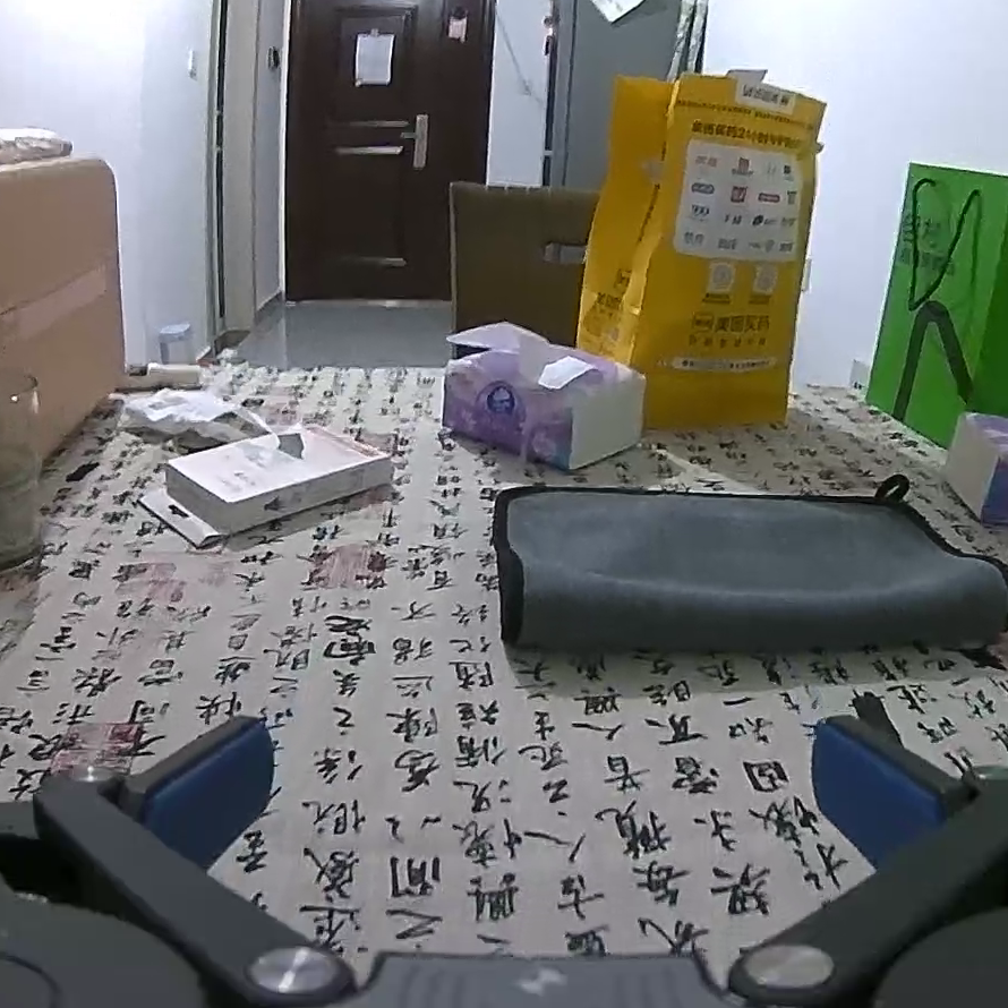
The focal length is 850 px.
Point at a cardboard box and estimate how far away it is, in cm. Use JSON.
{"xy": [564, 408], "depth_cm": 59.9}
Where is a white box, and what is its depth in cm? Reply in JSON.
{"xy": [244, 484], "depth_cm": 51.0}
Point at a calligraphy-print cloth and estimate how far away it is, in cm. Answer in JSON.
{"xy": [470, 796], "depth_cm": 31.3}
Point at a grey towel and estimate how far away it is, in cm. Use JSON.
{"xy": [596, 565], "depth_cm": 44.0}
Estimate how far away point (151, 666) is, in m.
0.367
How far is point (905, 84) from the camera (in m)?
1.460
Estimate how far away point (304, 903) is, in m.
0.256
